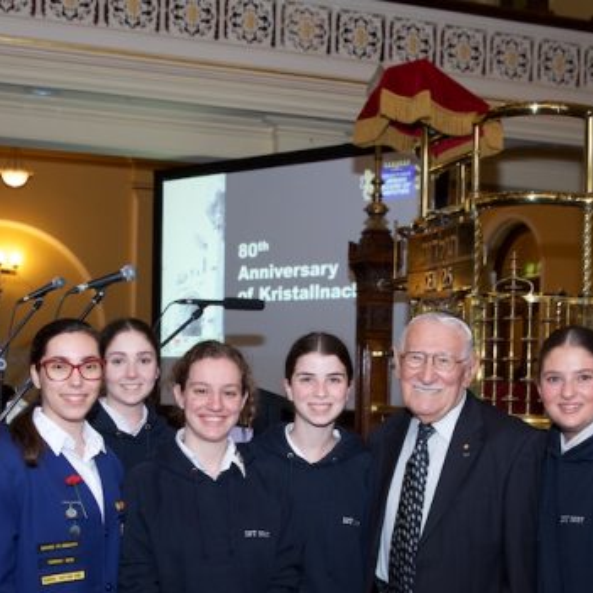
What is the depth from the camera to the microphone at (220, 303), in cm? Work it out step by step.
Edges: (175, 300), (265, 306)
Real size across the line of sight ~ 40.1 cm
Size in pixels = sqrt((265 - 175)**2 + (306 - 300)**2) = 90 px
Focal length ~ 1010 px
Distance from the camera = focal length * real size / size in pixels = 1010 * 40.1 / 90 = 450.0 cm
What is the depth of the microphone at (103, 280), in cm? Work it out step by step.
Edges: (71, 292), (134, 266)
Real size across the line of sight ~ 23.7 cm
Size in pixels = sqrt((134 - 71)**2 + (292 - 266)**2) = 68 px
Distance from the camera = focal length * real size / size in pixels = 1010 * 23.7 / 68 = 352.0 cm
